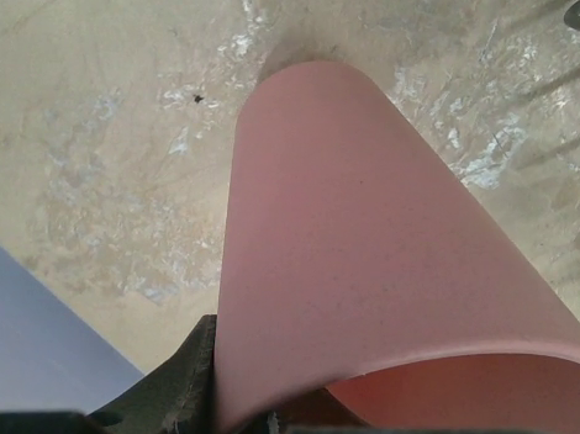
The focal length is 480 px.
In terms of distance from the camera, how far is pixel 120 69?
0.210 metres

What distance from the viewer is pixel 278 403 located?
0.076m

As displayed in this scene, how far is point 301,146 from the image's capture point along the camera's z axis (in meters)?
0.133

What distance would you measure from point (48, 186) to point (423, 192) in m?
0.206

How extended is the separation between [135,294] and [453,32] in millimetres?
212

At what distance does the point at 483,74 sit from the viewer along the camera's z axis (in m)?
0.200

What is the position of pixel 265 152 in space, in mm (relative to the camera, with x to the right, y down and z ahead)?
(-7, -19, 144)

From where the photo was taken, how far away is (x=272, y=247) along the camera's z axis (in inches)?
4.17

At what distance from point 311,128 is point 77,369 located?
260 millimetres

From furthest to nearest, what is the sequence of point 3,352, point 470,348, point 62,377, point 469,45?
point 62,377 → point 3,352 → point 469,45 → point 470,348

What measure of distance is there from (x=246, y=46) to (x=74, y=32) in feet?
0.242

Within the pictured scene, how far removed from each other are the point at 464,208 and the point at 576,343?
0.120ft

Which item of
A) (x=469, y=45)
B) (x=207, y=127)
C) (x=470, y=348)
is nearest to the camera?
(x=470, y=348)

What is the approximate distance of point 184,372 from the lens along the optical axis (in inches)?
3.69

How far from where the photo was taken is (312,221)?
0.342ft

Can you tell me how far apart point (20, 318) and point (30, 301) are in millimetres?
13

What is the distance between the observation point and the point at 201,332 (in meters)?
0.121

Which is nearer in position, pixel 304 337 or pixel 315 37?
pixel 304 337

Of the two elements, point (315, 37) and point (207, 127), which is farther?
point (207, 127)

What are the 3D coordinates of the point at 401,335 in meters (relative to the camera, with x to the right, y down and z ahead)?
(0.017, 0.019, 0.075)

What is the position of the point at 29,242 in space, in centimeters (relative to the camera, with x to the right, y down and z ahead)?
(-14.8, 1.4, 26.4)

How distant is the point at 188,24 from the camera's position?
0.198m

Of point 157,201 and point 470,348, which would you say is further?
point 157,201
